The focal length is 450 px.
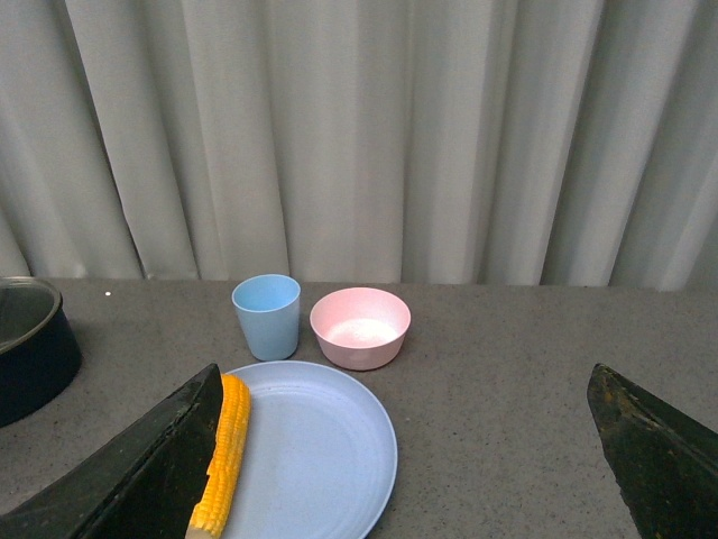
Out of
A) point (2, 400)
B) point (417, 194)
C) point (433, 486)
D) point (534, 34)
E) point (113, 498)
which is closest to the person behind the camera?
point (113, 498)

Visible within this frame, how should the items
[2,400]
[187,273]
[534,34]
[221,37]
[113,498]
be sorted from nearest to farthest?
[113,498] → [2,400] → [221,37] → [534,34] → [187,273]

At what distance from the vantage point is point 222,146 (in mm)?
567

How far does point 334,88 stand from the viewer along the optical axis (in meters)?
0.539

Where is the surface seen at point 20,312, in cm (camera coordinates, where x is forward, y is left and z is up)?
(54.9, 42.1, -4.7)

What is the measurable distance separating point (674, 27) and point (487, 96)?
0.209m

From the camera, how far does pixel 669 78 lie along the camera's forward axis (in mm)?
525

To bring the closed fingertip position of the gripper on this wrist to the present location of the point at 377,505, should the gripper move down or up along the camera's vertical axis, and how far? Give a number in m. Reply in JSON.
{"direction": "down", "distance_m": 0.162}

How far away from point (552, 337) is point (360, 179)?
0.322 metres

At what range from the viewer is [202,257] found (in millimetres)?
693

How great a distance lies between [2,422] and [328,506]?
354 millimetres

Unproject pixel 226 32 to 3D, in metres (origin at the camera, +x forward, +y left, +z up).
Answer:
(0.499, 0.151, 0.274)

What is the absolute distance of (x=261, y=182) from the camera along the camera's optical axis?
0.601 metres

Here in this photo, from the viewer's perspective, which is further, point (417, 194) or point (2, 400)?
point (417, 194)

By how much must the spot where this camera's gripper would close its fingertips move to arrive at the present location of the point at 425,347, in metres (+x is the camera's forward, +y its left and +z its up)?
(0.454, -0.074, -0.067)

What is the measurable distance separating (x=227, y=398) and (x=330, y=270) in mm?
303

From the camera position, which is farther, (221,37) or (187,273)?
(187,273)

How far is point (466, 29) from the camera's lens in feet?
1.672

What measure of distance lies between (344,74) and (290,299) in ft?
0.904

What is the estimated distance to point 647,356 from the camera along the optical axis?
53.8 centimetres

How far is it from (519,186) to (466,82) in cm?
17.2

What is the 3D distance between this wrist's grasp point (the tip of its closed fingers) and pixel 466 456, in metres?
0.363

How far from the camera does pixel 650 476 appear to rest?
8.1 centimetres

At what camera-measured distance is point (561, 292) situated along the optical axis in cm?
66.1

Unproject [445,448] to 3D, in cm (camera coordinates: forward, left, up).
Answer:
(42.6, -8.3, -16.6)

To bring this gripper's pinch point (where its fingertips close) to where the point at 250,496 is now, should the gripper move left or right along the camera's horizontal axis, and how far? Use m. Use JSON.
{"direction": "left", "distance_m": 0.101}

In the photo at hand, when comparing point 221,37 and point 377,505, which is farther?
point 221,37
